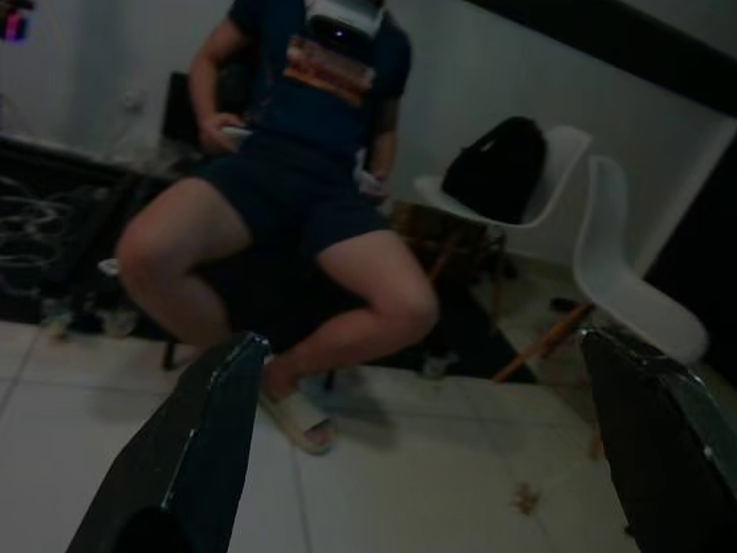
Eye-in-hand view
The estimated depth of the spot at (663, 452) from the camera is 80 mm.
The distance between the lens and the spot at (294, 68) is 1184 mm.
Going straight from the spot at (267, 195) to the spot at (300, 98) covers 249 mm.
